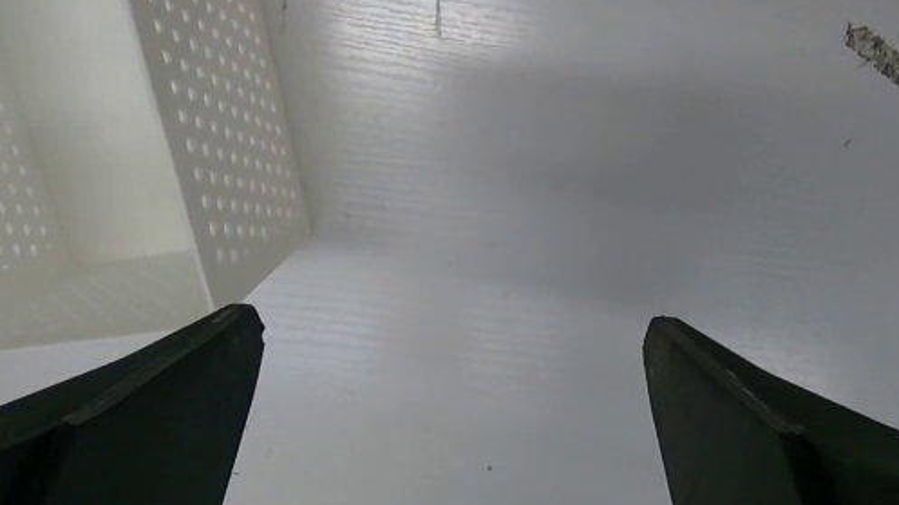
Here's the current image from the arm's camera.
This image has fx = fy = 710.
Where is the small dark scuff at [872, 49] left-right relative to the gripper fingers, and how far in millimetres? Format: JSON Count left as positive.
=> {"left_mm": -160}
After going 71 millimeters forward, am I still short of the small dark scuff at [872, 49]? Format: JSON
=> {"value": true}
